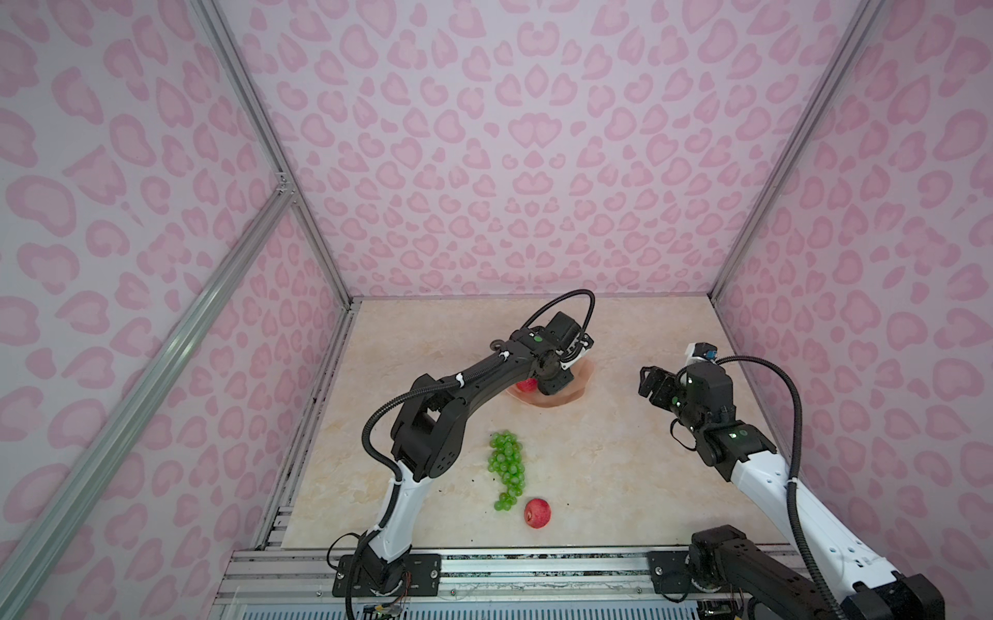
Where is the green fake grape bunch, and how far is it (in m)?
(506, 460), 0.850 m
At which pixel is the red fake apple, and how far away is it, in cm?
(538, 514), 77.7 cm
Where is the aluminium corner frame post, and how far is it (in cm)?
(250, 89), 78.7 cm
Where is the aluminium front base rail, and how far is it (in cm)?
(247, 574), 76.3 cm
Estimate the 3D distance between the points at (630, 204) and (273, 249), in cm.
90.4
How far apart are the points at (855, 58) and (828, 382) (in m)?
0.648
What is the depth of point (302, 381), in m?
1.043
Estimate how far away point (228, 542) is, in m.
0.767
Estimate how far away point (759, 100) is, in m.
0.838
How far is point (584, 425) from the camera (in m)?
0.956
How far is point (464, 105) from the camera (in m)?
0.852
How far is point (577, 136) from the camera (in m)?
0.902
